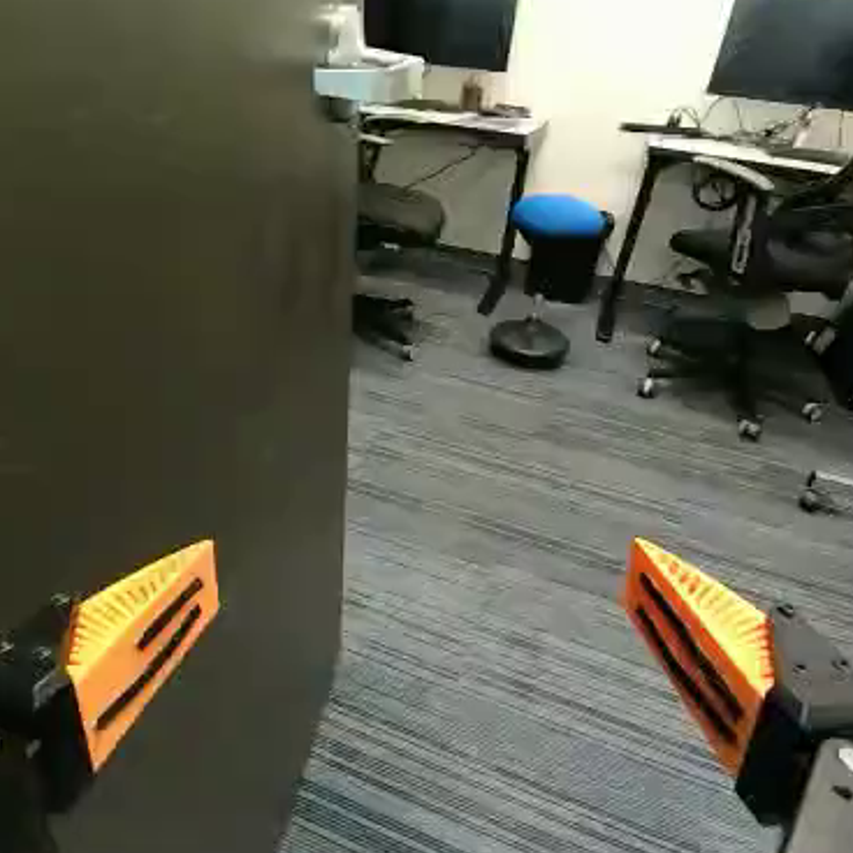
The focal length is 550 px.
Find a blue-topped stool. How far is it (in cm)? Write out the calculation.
Pixel: (562, 230)
Endpoints: (511, 363), (570, 195)
Apparent size = √((570 - 511)² + (363 - 195)²) = 178 px
Real size ≈ 62.6 cm
Distance from the camera = focal length · real size / apparent size = 550 · 62.6 / 178 = 193.4 cm
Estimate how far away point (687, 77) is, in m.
2.314
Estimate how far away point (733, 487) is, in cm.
165.2
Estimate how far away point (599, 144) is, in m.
2.572
